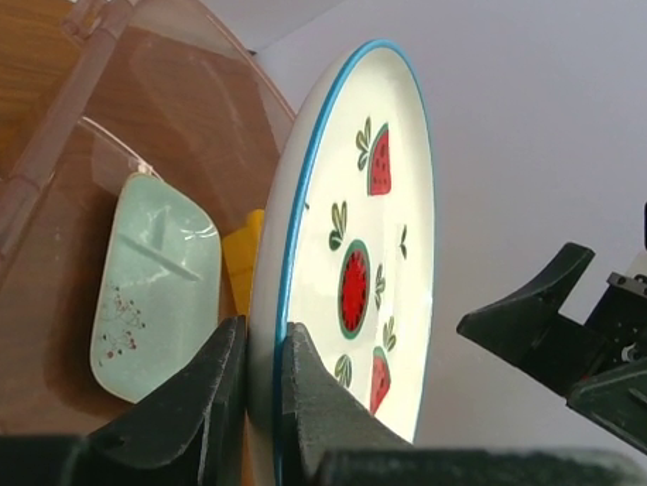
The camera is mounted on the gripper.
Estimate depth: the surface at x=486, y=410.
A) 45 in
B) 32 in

B

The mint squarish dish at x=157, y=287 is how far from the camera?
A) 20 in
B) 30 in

A

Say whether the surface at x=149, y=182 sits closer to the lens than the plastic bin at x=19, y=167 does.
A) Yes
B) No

B

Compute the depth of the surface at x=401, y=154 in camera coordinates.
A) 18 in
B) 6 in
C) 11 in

C

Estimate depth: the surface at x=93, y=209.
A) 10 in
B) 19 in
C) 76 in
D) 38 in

B

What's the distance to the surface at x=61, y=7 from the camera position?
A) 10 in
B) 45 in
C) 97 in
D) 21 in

D

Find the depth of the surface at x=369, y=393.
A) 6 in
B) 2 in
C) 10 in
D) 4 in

C

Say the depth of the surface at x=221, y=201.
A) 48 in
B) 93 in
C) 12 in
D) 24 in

D

